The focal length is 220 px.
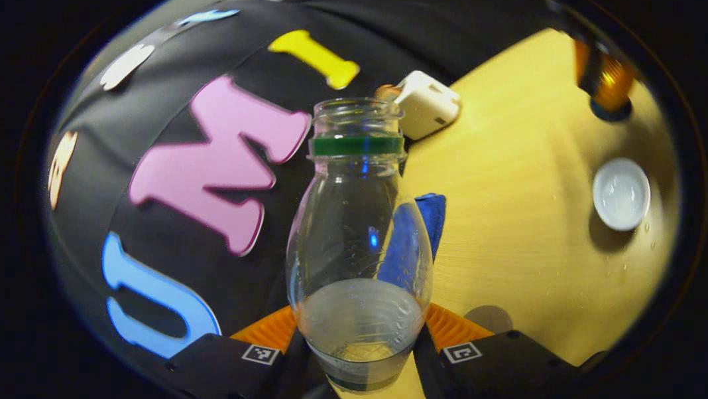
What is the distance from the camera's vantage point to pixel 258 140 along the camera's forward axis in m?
0.39

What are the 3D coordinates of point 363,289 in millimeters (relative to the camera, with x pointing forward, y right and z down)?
(73, 4, 38)

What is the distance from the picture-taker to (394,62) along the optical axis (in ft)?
1.65

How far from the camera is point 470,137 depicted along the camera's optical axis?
30.1cm

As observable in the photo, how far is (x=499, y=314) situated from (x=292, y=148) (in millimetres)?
453

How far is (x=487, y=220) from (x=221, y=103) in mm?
546

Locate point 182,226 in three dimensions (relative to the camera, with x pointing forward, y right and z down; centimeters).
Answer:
(30.2, -32.4, 5.7)

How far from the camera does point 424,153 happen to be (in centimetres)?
44.1

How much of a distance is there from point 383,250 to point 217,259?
379mm

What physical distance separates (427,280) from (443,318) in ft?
0.13

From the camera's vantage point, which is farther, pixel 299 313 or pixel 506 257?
pixel 506 257

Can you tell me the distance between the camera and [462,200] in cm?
28.3

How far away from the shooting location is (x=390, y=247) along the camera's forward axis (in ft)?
0.24

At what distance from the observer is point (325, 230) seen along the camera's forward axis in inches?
2.95

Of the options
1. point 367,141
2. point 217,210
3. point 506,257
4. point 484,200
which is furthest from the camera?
point 217,210

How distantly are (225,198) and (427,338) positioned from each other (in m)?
0.40

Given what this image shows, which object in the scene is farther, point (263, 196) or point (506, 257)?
point (263, 196)

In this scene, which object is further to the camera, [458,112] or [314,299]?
[458,112]

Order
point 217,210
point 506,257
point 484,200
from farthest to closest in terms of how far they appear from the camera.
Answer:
point 217,210
point 484,200
point 506,257

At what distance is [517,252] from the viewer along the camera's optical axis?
0.17 metres

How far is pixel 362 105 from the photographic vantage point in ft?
0.23

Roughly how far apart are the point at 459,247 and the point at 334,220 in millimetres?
247

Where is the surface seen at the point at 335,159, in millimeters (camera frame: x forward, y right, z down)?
(73, -7, -16)
